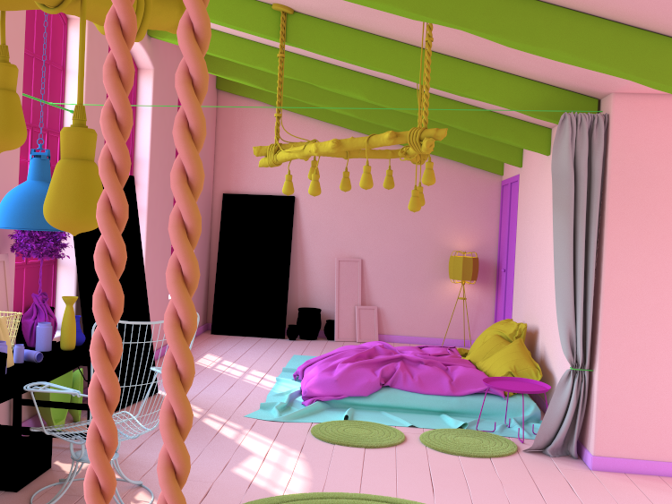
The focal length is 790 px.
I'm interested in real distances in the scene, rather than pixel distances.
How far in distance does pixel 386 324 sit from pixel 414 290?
2.24ft

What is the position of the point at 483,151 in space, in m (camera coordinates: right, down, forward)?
(1.91, -1.31, 10.42)

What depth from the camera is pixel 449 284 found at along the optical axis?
1237 centimetres

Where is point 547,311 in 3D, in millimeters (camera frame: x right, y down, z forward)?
(2177, 609, 8380)

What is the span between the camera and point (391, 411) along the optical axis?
7.87 metres

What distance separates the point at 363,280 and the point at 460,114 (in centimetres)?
439

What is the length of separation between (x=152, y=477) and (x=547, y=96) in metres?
4.28

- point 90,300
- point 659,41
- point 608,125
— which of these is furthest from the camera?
point 90,300

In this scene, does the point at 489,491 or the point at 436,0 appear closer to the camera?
the point at 436,0

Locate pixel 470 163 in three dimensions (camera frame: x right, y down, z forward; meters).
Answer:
(2.04, -1.35, 12.15)

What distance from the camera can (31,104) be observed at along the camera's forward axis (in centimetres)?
655

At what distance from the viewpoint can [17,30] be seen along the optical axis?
5.78 m

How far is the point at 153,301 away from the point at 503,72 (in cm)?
518

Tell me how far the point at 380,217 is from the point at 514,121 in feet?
13.5

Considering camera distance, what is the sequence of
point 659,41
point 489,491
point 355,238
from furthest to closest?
point 355,238
point 489,491
point 659,41

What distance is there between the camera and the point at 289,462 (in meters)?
6.03

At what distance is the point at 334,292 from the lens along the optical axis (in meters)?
12.5

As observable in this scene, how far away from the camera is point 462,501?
5.42 m

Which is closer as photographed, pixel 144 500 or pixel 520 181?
pixel 144 500

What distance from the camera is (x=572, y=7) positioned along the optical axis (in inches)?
179

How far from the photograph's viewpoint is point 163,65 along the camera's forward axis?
9.52m

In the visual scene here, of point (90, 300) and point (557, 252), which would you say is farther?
point (90, 300)

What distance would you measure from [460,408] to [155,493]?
3548 millimetres
